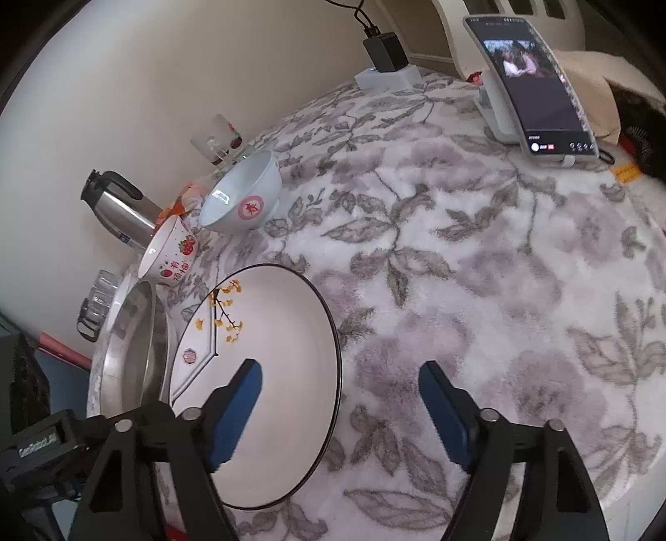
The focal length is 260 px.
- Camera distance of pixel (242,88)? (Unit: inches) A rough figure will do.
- 16 inches.
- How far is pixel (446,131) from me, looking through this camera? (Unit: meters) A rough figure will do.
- 0.20 meters.
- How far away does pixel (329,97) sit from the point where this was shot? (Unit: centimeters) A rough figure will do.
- 40 centimeters.
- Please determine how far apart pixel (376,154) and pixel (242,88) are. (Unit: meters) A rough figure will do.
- 0.44 meters.
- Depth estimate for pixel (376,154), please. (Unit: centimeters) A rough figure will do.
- 23 centimeters.
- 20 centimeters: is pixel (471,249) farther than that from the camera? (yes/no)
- No.
